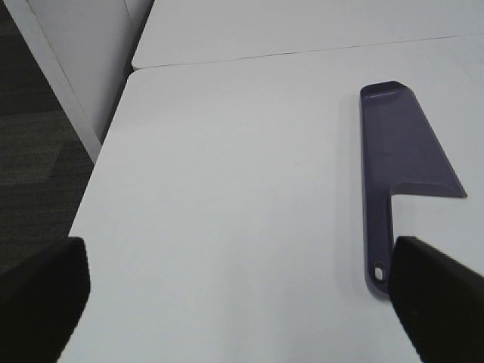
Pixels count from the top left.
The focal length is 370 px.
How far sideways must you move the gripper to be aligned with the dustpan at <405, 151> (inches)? 8.7 in right
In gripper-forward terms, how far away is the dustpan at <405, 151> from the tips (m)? 0.361 m
